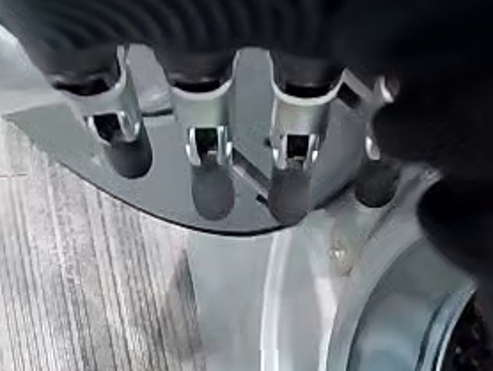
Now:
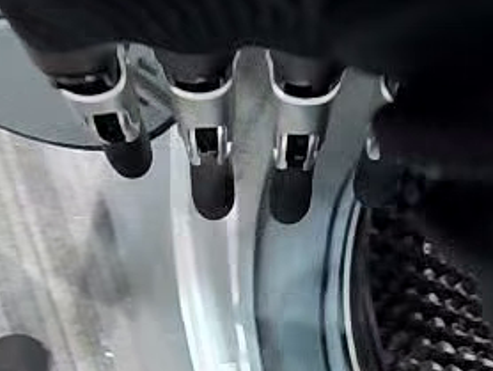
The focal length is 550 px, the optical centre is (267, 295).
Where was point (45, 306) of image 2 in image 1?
[120, 354]
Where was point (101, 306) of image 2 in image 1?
[172, 359]
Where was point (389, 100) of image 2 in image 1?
on the gripper
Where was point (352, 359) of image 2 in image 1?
out of view
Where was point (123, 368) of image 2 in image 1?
out of view
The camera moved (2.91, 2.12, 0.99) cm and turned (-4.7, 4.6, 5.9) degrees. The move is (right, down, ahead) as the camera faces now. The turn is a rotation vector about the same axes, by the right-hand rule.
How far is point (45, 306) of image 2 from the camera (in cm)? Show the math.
Match in image 1: (120, 354)
Lens distortion: small
Without the rotation = (120, 354) rotated by (4.7, -4.6, -5.9) degrees = (77, 327)
Parallax in x = 77 − 45 = 32 px
Pixels from centre = 77 − 267 = -190 px
Depth = (focal length × move right − pixels from centre × move ahead) / parallax = (550 × 2.91 − (-190) × 0.99) / 32 = (1600.5 − (-188.1)) / 32 = 1788.6 / 32 = 55.9 cm
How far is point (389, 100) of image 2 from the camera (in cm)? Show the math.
Match in image 1: it moves with the camera, so can't triangulate
Depth by eye ≈ 7.2 cm
